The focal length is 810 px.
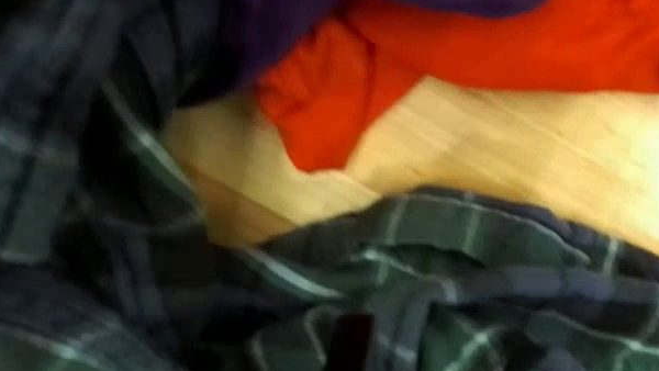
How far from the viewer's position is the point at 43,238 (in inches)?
8.62

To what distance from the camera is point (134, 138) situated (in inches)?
9.82

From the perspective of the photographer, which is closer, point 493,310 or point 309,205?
point 493,310

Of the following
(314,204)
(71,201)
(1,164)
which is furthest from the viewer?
(314,204)

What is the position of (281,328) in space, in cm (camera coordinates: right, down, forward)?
(-1.7, 5.1, 28.7)

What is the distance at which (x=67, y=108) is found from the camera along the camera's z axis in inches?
8.25

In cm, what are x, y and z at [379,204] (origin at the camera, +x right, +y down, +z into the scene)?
(1.8, 0.7, 28.9)

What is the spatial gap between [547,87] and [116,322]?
0.159 metres

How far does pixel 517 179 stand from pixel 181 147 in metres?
0.127

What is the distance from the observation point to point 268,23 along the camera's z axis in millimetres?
263

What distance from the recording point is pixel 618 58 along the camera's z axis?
26.8 centimetres

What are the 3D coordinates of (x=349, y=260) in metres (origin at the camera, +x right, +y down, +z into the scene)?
(0.007, 0.026, 0.281)

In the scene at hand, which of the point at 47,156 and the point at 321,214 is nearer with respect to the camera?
the point at 47,156

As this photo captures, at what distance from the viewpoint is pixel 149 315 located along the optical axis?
25.5cm

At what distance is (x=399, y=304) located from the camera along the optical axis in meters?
0.253

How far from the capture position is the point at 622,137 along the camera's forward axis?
290 mm

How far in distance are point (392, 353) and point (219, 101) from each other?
0.119 metres

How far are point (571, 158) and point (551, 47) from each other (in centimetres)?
4.8

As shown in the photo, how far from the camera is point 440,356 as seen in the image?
25.0cm

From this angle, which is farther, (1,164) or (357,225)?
(357,225)

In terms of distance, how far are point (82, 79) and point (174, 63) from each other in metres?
0.054

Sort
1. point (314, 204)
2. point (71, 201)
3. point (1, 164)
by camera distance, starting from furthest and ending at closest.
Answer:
point (314, 204)
point (71, 201)
point (1, 164)
